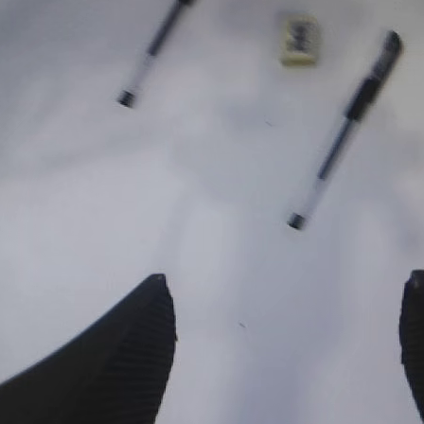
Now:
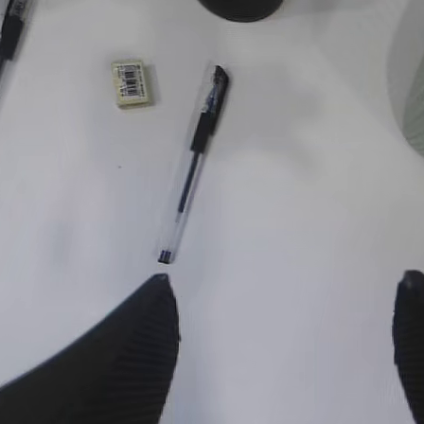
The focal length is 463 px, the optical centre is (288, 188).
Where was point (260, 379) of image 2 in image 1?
[383, 382]
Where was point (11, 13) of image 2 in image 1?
out of view
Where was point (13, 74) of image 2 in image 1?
[188, 18]
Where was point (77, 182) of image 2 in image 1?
[229, 130]
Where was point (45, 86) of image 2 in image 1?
[216, 32]
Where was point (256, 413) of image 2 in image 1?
[373, 419]
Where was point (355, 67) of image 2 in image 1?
out of view
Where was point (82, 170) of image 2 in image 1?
[236, 120]
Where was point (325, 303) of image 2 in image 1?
out of view
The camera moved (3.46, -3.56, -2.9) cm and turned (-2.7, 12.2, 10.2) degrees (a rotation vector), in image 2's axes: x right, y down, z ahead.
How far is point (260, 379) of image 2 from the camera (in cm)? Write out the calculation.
In image 1: (383, 382)
Lens distortion: small
Corrected for the turn = (383, 382) rotated by (2.7, -12.2, -10.2) degrees = (312, 342)
Shift in x = 312 − 260 = 52 px
Pixels from centre = 312 − 288 = 24 px
Depth = (focal length × move right − pixels from centre × move ahead) / shift = (463 × 3.46 − 24 × (-2.9)) / 52 = (1601.98 − (-69.6)) / 52 = 1671.58 / 52 = 32.1 cm
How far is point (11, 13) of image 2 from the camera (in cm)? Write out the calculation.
In image 1: out of view, so can't triangulate
Depth ≈ 32.9 cm
